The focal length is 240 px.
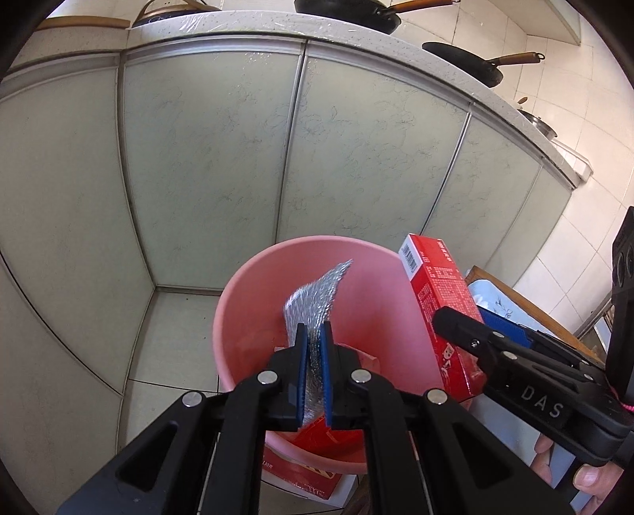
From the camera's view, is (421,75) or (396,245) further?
(396,245)

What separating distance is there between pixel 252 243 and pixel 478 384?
1.881 ft

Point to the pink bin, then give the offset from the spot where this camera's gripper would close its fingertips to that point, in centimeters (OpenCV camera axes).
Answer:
[237,301], offset (-6.1, -0.9, 5.8)

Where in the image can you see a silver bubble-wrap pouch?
[317, 293]

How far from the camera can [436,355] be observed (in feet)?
0.470

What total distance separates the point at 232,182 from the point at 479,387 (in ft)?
1.744

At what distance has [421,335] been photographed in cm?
24.7

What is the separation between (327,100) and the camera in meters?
0.388

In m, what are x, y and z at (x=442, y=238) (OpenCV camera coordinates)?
(0.389, -0.093, 0.670)

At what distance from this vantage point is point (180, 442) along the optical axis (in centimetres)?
4.4

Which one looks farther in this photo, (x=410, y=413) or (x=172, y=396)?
(x=172, y=396)

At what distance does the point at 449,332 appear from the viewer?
0.127 m

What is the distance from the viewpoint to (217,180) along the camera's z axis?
1.549ft

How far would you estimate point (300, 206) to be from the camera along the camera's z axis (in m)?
0.550

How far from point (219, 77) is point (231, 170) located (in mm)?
203

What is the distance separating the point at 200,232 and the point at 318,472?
1.845 ft

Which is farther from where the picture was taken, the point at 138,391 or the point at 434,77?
the point at 138,391

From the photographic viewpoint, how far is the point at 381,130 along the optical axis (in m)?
0.440

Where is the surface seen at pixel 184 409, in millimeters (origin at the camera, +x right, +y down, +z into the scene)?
(-39, 42, 57)
